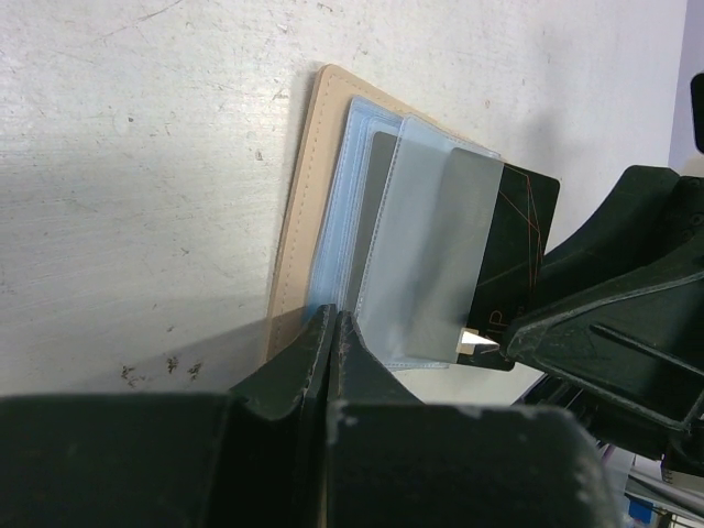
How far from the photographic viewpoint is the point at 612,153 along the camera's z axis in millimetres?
378

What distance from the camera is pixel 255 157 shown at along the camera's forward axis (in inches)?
5.06

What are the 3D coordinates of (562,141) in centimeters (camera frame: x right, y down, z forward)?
(14.6, -8.7, 29.3)

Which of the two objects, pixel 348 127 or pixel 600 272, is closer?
pixel 348 127

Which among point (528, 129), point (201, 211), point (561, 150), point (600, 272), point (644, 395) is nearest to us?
point (201, 211)

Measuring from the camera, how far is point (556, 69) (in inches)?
10.69

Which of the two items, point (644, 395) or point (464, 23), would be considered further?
point (464, 23)

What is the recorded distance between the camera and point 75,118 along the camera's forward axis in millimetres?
95

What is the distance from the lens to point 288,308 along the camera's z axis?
0.143 metres

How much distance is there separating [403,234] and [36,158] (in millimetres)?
110

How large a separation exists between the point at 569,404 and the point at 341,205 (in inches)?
12.33

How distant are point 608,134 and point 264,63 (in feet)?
1.132

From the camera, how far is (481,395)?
10.30 inches

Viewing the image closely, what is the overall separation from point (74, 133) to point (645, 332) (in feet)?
0.632

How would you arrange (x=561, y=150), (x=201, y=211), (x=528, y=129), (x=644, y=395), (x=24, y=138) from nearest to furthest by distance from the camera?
(x=24, y=138) → (x=201, y=211) → (x=644, y=395) → (x=528, y=129) → (x=561, y=150)

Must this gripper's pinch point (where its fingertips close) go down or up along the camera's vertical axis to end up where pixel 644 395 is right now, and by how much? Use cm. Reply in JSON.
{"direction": "down", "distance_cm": 3.2}

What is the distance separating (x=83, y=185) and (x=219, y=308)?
0.048 m

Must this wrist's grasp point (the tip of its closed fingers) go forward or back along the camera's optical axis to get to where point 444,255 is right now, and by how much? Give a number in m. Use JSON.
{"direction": "forward", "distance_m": 0.019}

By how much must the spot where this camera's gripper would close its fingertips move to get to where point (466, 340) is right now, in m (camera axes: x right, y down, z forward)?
(0.054, 0.013, 0.031)

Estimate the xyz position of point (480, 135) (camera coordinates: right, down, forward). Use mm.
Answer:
(66, -67, 217)

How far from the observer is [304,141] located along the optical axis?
13.9 cm

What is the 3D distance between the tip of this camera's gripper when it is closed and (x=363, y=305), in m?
0.013

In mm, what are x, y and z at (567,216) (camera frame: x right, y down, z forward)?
(161, -39, 318)

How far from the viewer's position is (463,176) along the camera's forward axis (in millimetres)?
166

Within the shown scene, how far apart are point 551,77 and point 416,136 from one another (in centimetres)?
17.0

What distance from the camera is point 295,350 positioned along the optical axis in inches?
4.07

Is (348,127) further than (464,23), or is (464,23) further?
(464,23)
